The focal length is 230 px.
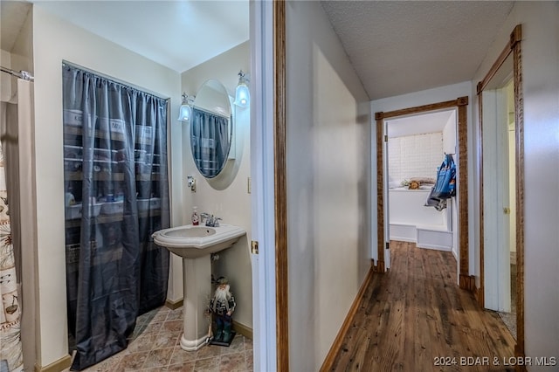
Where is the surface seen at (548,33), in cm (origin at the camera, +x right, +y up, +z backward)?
(129, 73, -111)

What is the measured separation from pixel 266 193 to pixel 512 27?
196cm

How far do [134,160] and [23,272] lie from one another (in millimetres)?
1009

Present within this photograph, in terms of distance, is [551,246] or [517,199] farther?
[517,199]

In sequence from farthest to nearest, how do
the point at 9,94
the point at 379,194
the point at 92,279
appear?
the point at 379,194 > the point at 92,279 > the point at 9,94

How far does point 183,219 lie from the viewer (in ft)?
7.76

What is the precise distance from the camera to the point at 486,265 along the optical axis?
2.15 meters

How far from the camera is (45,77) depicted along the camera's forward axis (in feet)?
4.98

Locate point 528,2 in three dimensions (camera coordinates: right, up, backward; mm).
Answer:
(1372, 1012, -1274)

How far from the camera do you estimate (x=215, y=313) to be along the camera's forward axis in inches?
71.1

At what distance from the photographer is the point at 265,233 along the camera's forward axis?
1008 mm

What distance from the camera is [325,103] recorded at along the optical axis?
1.48m

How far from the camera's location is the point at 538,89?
1.19 meters

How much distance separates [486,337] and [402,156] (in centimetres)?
425

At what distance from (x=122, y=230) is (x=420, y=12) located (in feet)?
8.86

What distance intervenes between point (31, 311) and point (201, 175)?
4.53 ft

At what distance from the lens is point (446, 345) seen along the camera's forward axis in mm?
1691

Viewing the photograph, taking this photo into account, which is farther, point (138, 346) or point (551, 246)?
point (138, 346)

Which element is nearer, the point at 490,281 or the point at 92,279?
the point at 92,279

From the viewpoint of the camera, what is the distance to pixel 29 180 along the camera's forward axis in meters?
1.41

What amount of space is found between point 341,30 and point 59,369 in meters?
3.02

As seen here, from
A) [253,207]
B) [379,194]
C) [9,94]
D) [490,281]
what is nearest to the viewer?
[253,207]

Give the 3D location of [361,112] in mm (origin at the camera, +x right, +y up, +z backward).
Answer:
(889, 804, -2521)
